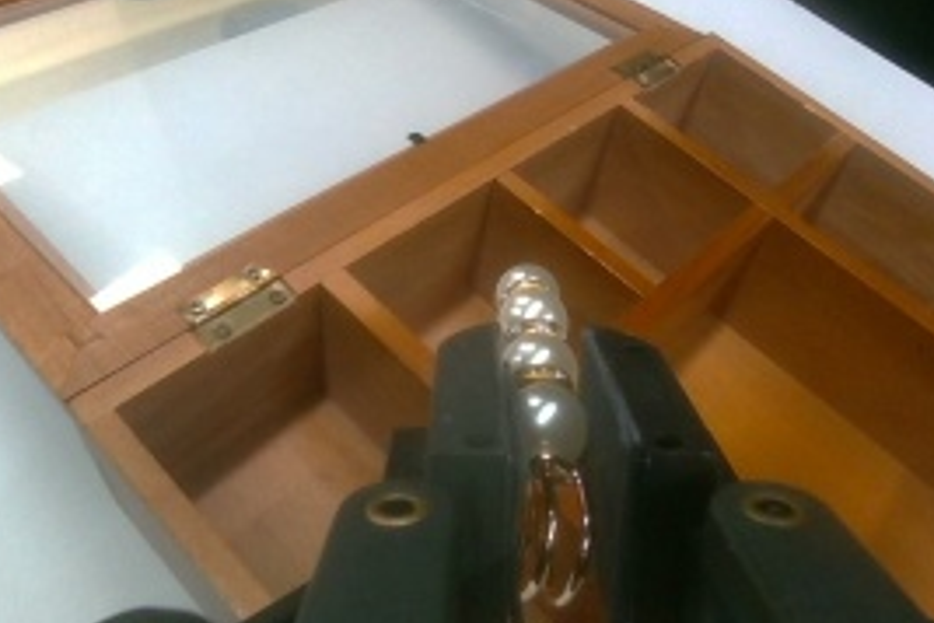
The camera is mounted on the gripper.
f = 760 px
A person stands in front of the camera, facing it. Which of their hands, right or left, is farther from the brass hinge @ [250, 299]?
left
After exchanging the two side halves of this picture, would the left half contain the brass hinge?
no
